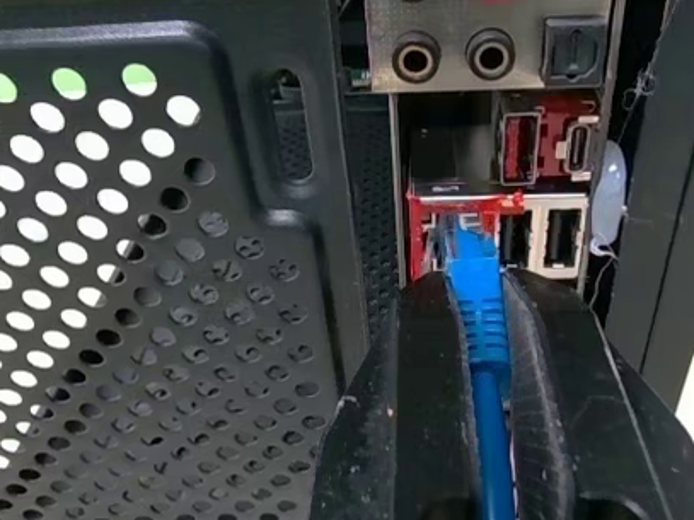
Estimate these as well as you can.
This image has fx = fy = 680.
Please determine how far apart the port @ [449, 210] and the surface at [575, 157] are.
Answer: 2.3 cm.
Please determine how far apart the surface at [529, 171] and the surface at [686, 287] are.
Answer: 4.0 cm.
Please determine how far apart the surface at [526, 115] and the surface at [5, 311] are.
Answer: 10.1 cm.
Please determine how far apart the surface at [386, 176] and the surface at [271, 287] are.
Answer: 2.9 cm.
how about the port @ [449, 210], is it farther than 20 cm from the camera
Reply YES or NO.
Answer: NO.
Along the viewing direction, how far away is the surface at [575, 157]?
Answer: 10.7 cm.
